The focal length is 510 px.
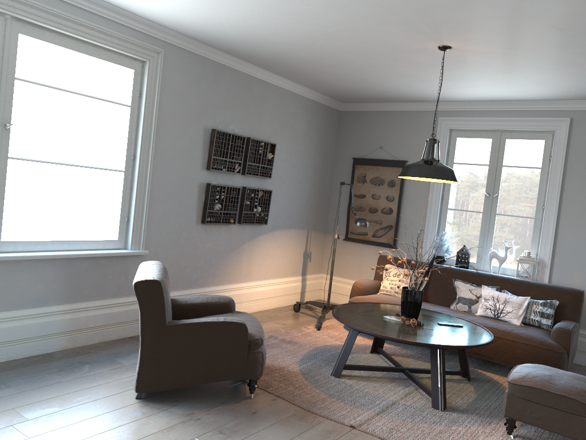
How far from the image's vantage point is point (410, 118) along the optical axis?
21.3 feet

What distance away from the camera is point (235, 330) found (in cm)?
336

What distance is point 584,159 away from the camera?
5346mm

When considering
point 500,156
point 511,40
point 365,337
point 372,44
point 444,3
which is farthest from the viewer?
point 500,156

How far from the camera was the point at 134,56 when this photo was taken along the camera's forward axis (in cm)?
427

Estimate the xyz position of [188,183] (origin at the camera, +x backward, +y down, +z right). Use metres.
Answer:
(-4.95, -0.32, -1.02)

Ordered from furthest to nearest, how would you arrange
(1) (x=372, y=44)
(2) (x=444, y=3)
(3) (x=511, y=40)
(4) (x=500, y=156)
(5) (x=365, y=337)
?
(4) (x=500, y=156) > (5) (x=365, y=337) > (1) (x=372, y=44) > (3) (x=511, y=40) > (2) (x=444, y=3)

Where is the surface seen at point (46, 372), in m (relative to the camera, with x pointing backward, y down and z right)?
(-3.55, 1.08, -1.73)

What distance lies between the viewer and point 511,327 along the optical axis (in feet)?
15.2

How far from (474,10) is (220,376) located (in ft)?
9.55

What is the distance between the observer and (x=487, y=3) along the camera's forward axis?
3.16m

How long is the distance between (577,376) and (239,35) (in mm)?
3674

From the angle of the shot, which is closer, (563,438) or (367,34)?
(563,438)

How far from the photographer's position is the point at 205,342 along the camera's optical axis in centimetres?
331

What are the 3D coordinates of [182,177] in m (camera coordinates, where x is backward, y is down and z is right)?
(-4.87, -0.37, -1.06)

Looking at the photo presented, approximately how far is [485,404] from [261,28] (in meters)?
3.43

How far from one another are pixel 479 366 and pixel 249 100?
11.7 feet

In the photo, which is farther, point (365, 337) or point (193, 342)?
point (365, 337)

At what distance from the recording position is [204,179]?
5104 millimetres

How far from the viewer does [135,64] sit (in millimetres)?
4348

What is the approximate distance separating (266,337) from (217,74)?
266 centimetres

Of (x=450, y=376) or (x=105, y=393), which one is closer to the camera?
(x=105, y=393)

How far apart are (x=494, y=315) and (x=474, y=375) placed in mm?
698
